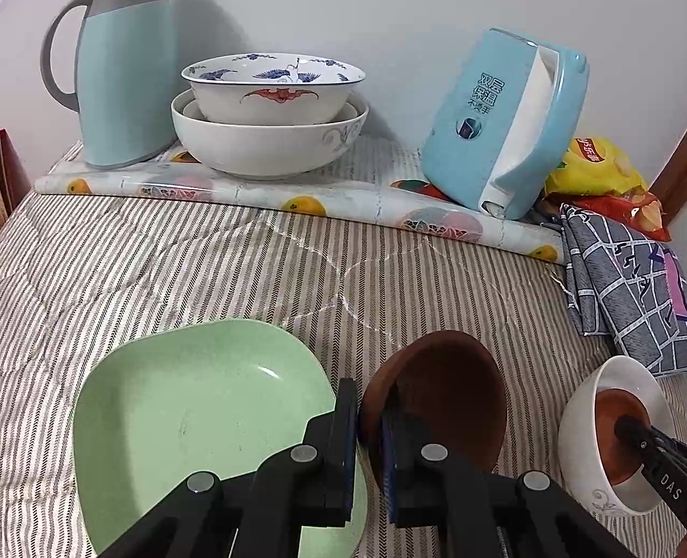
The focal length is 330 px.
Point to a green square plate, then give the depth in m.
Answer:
(197, 425), 0.156 m

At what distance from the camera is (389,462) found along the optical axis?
0.239ft

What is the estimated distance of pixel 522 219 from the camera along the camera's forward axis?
1.128 feet

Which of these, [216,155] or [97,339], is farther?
[216,155]

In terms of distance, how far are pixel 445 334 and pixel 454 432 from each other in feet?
0.15

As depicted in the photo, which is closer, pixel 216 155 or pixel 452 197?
pixel 216 155

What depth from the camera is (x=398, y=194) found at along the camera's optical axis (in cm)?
29.8

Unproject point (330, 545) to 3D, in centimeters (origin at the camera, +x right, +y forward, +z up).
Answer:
(-0.8, 11.0, -11.4)

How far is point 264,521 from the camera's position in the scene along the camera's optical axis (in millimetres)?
50

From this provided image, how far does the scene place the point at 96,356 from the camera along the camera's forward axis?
0.18 m

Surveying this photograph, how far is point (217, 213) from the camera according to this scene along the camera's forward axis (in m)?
0.28

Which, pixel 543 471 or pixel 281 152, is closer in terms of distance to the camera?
pixel 543 471

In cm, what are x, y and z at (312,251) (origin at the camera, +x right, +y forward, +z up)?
(-2.5, 26.7, 2.2)

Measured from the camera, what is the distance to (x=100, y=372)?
0.462 ft

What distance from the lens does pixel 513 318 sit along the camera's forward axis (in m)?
0.26

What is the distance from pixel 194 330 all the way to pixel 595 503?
26.3 centimetres

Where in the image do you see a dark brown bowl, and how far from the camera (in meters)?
[446,388], 0.125 meters

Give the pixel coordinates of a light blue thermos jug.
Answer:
(121, 64)

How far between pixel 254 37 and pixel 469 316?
0.40m

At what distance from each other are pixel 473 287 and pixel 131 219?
0.32 metres
